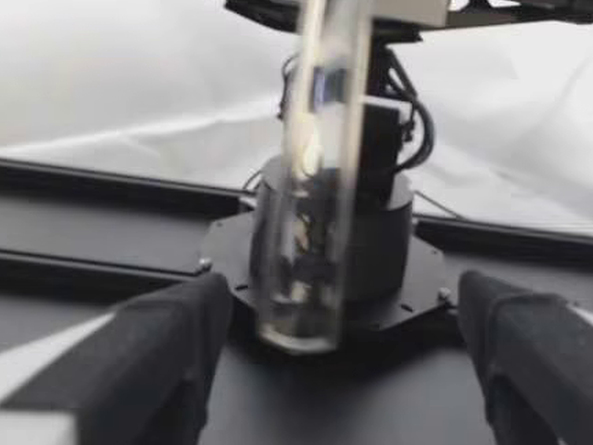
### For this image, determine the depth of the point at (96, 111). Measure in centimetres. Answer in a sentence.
Seen from the camera, the point at (96, 111) lies at a depth of 93.6 centimetres.

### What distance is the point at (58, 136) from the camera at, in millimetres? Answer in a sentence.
Along the camera's viewing axis, the point at (58, 136) is 938 millimetres out.

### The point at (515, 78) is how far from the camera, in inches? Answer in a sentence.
The camera sees the point at (515, 78) at a depth of 35.2 inches.

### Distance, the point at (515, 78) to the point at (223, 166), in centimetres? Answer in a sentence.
A straight line from the point at (515, 78) to the point at (223, 166) would be 31.4 centimetres long.

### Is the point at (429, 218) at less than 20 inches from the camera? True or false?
false

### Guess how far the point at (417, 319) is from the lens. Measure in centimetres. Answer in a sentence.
The point at (417, 319) lies at roughly 63.4 centimetres from the camera.

